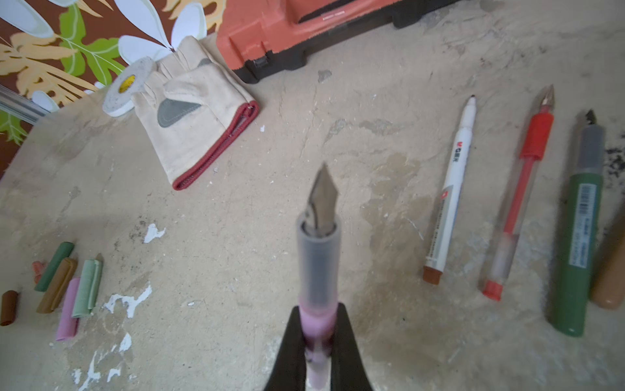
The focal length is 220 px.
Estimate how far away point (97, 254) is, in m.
0.267
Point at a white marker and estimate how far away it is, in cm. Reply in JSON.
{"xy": [451, 190], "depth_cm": 14.2}
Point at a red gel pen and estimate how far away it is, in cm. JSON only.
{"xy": [521, 203], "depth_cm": 13.0}
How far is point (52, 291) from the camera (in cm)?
25.7
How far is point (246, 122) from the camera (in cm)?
24.5
